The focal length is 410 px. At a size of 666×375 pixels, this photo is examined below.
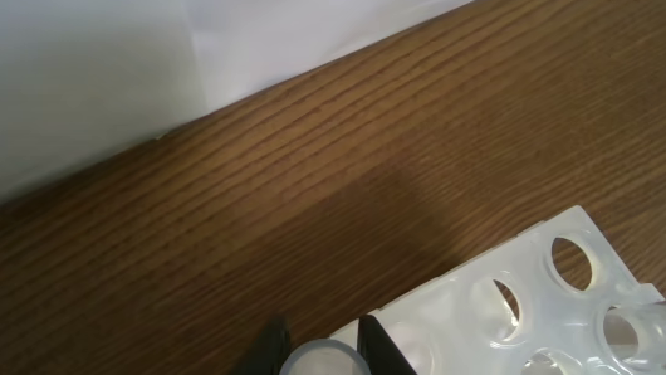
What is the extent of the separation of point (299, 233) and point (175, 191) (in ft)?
0.229

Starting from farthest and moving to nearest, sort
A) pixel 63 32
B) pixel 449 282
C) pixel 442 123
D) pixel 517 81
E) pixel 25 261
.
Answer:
pixel 517 81 > pixel 442 123 > pixel 25 261 > pixel 63 32 > pixel 449 282

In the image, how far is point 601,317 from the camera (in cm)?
11.8

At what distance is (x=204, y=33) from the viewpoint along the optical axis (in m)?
0.189

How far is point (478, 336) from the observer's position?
11.8 centimetres

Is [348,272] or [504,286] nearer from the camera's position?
[504,286]

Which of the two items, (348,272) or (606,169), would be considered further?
(606,169)

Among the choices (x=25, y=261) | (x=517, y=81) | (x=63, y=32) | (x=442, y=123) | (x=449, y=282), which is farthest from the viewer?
(x=517, y=81)

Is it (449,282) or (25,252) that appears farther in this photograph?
(25,252)

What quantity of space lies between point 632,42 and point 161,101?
12.98 inches

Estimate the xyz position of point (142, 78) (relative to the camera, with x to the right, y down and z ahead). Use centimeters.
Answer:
(-9.0, -5.1, 18.9)

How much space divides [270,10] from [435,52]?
0.126 metres

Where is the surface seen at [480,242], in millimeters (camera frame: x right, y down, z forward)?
(82, 30, 227)

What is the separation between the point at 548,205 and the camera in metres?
0.241

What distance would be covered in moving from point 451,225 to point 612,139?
0.131 metres

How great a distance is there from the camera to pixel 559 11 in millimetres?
307

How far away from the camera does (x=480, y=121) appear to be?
259 mm

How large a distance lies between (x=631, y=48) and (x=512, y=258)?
270mm

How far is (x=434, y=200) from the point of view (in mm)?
233

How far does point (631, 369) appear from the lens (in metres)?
0.114

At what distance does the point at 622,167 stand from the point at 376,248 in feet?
0.554

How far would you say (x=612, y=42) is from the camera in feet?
0.988

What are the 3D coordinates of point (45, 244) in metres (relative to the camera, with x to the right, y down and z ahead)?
(-0.142, 0.028, 0.196)
